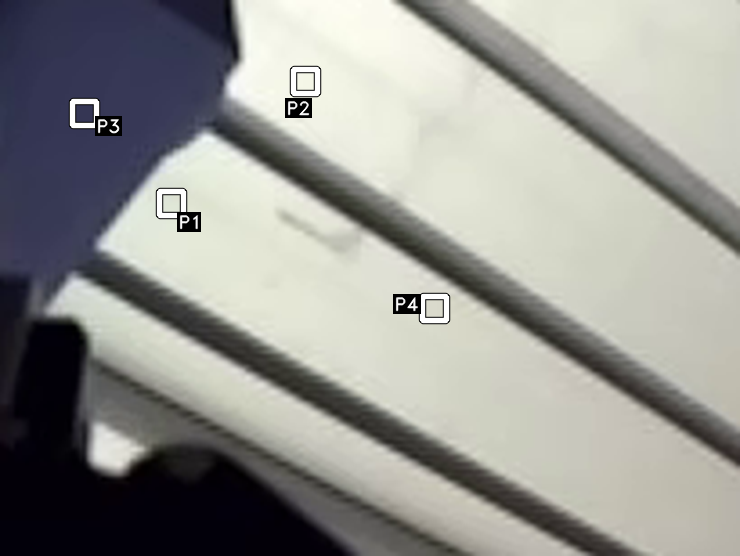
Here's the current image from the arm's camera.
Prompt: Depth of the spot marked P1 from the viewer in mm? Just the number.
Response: 321

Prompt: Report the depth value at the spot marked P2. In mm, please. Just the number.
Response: 308

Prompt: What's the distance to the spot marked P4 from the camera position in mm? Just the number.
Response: 348

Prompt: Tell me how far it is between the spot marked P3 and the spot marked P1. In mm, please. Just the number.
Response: 93

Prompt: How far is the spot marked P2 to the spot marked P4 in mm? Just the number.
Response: 72

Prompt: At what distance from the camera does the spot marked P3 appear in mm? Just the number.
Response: 229

